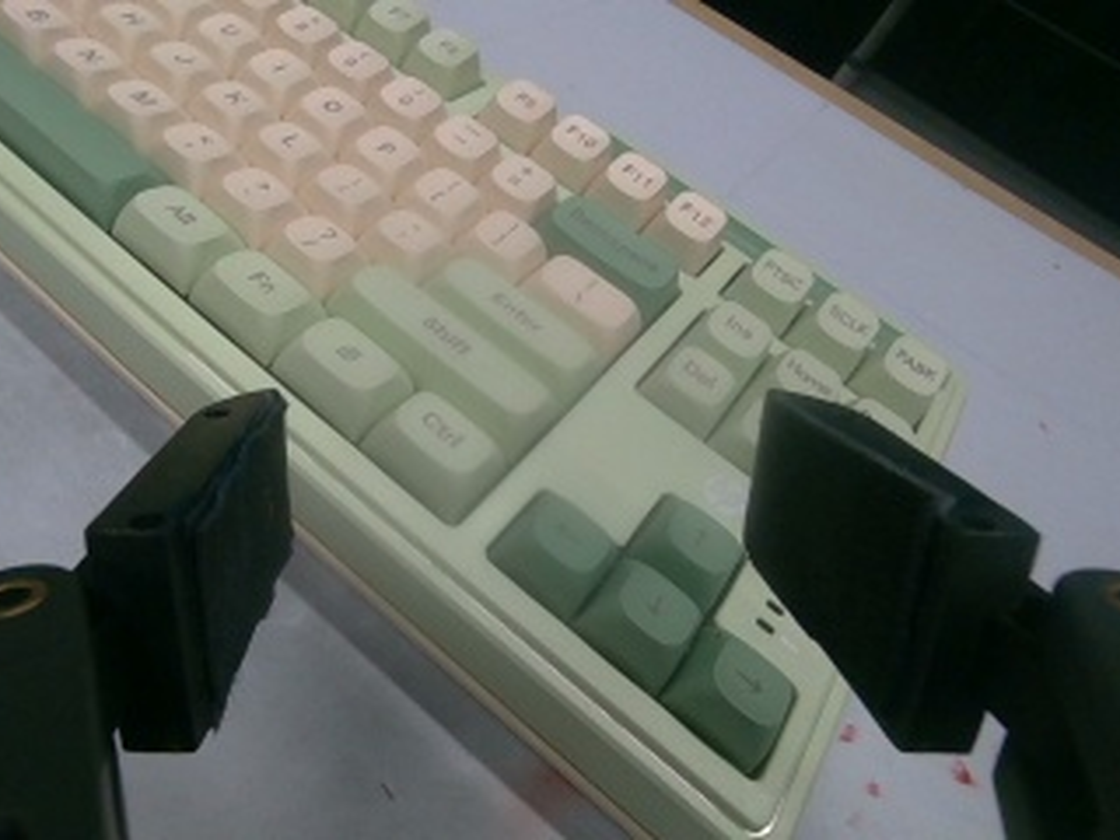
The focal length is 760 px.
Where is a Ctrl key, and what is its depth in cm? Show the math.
Position in the image: (428, 446)
Edges: (390, 413), (480, 491)
Apparent span = √((480 − 390)² + (491 − 413)²) = 119 px
True span ≈ 2.1 cm
Depth = focal length × true span ÷ apparent span = 760 × 2.1 ÷ 119 = 13.4 cm
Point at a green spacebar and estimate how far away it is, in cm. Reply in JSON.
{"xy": [57, 134], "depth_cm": 15.9}
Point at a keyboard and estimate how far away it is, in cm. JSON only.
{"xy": [323, 218], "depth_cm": 16.5}
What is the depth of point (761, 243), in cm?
21.3
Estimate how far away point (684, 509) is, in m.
0.144
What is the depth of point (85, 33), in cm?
18.6
